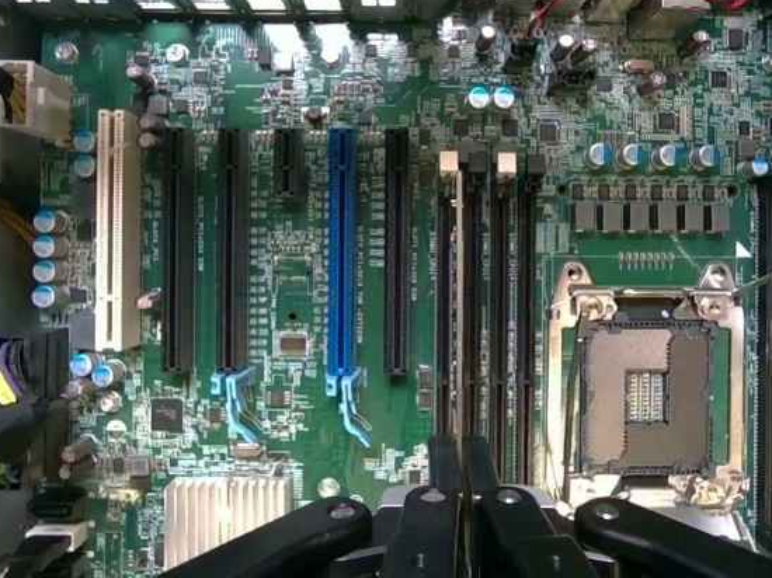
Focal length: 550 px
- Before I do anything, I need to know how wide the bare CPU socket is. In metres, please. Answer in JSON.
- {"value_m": 0.049}
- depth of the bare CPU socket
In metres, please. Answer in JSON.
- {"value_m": 0.211}
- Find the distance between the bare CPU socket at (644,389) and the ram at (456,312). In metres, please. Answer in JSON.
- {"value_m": 0.079}
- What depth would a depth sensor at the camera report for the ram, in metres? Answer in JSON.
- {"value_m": 0.209}
